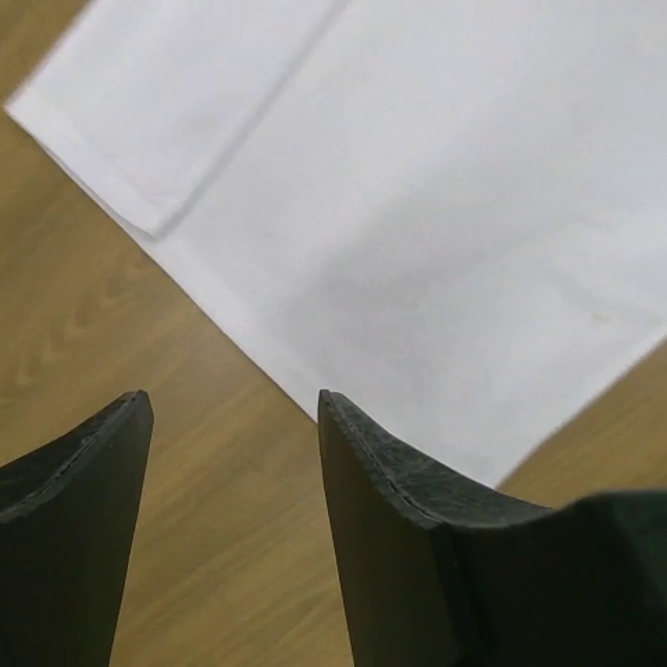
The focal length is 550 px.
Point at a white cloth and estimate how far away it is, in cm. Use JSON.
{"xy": [446, 235], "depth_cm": 27.8}
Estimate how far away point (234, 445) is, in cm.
30.9
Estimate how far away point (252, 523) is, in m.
0.313
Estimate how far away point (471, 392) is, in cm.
28.7
